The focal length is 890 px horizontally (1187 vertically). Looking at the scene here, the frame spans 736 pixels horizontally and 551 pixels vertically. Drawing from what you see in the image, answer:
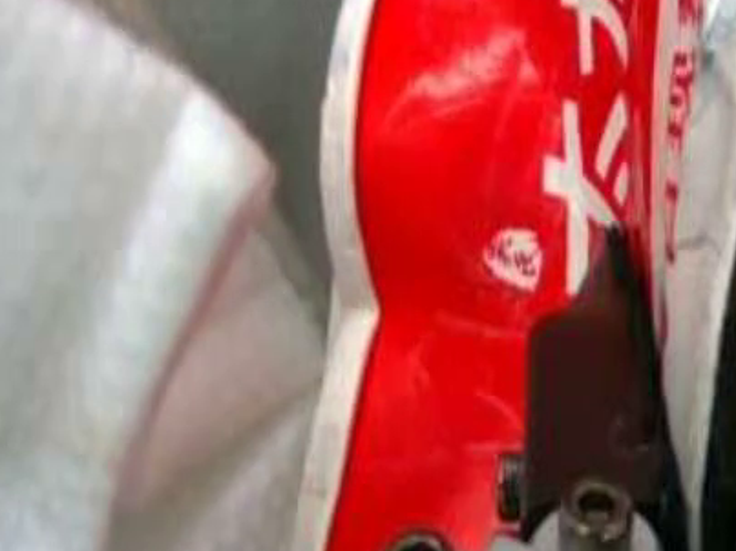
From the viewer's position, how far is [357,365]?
14.7cm

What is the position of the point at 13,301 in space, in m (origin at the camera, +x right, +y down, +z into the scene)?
(-0.050, 0.003, 0.145)

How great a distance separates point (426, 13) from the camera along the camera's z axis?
0.454ft

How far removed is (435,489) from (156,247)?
5.1cm

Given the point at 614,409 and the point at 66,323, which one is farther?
the point at 66,323

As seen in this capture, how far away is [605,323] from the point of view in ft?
0.37

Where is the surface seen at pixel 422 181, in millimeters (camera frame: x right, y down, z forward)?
(9, -11, 138)

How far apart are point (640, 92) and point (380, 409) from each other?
0.187 feet

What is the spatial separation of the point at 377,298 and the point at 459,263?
1.5 centimetres

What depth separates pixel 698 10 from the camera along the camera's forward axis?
98 mm

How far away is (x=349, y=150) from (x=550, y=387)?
0.05 meters

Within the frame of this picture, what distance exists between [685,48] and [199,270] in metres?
0.08

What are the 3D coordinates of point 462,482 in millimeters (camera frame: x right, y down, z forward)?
(15, 24, 138)

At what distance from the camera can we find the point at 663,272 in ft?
0.34

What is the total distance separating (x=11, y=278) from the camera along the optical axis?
0.14 metres

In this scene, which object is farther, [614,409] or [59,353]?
[59,353]

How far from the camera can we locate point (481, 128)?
0.442 feet

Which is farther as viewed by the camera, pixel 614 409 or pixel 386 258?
pixel 386 258

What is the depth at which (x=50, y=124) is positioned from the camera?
0.14 metres

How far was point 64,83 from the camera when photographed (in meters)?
0.14
